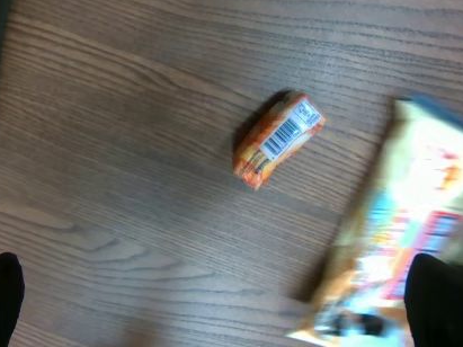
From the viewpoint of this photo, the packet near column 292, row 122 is 25.1 centimetres away.
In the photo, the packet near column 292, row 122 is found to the right of the gripper.
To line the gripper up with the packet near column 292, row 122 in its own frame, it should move 5.8 centimetres to the right and 2.4 centimetres down.
